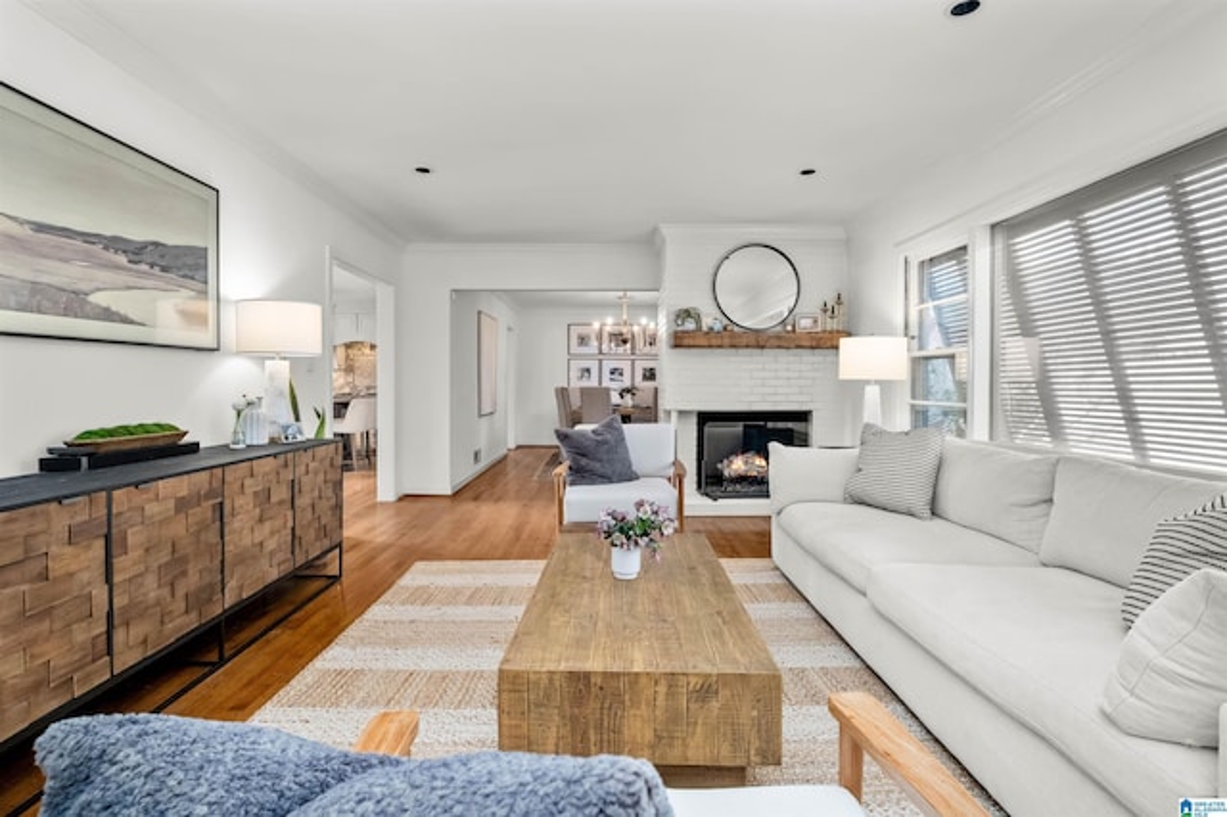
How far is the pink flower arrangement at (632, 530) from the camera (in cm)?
231.1
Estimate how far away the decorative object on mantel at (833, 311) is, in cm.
540.2
